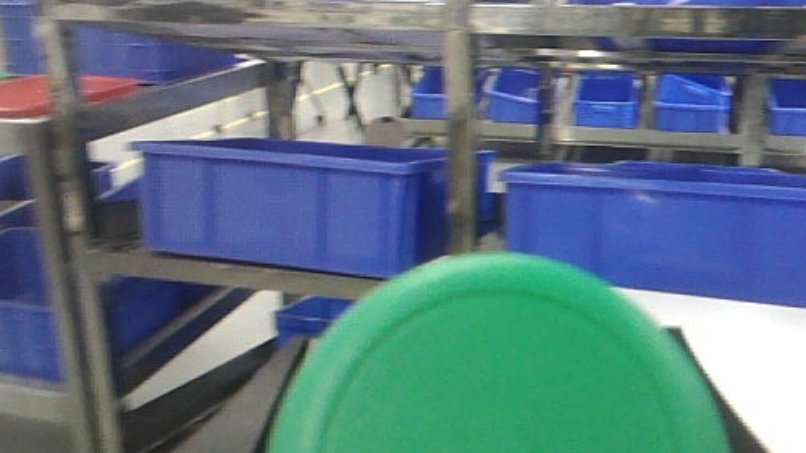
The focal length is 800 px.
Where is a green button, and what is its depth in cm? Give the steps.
Location: (499, 437)
Edge pixels: (272, 429), (724, 429)
Apparent span = 724 − 272 = 452 px
Real span ≈ 4.3 cm
Distance = focal length × real span / apparent span = 800 × 4.3 / 452 = 7.6 cm
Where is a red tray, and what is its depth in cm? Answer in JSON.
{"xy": [15, 97], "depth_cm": 139.5}
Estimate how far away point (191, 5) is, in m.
1.136
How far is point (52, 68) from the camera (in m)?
1.242
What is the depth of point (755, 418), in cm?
73.0
